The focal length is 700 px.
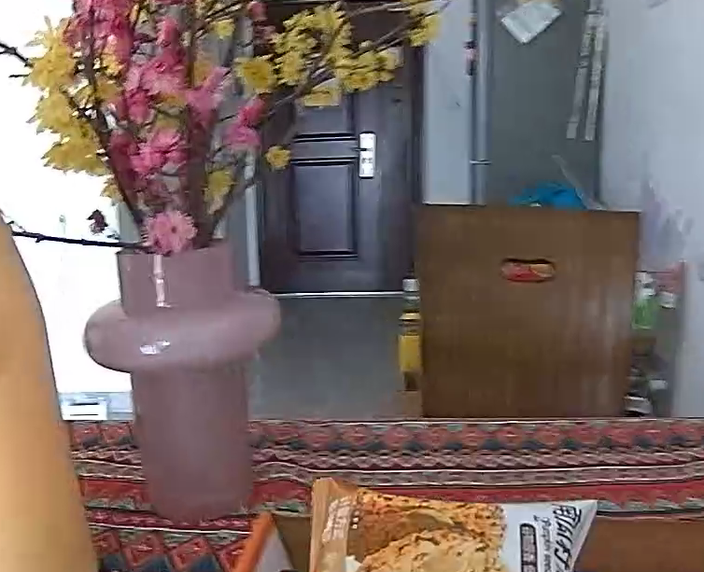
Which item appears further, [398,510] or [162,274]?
[162,274]

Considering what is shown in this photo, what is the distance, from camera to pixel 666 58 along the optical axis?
2.09 m

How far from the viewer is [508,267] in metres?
1.19

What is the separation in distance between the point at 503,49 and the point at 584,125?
1.599ft

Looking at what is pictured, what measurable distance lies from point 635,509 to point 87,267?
260.6 centimetres

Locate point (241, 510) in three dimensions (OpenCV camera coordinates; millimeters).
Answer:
(-87, 167, 507)

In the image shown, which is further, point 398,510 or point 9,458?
point 9,458

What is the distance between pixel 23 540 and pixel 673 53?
7.420ft

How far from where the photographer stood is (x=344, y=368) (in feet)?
10.94

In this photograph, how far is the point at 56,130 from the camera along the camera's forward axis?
1.239ft

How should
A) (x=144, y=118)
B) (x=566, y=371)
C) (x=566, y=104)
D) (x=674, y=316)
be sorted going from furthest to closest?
1. (x=566, y=104)
2. (x=674, y=316)
3. (x=566, y=371)
4. (x=144, y=118)

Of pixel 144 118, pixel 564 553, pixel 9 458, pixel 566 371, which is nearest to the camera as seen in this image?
pixel 564 553

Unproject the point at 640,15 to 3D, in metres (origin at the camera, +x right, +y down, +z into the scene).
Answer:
(1.030, -1.064, 2.339)

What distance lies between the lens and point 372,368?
331.6 cm

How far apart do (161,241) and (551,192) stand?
104.79 inches

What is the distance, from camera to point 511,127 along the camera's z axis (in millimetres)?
2987

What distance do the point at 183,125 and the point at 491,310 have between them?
87.5 cm

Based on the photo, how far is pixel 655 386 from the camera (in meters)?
2.10

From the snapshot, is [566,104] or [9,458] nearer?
[9,458]

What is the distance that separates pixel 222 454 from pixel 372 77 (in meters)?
0.37

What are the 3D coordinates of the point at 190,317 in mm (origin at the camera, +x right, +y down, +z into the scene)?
(-110, 19, 470)

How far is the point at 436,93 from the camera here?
4.60m

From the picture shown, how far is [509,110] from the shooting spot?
2.97m
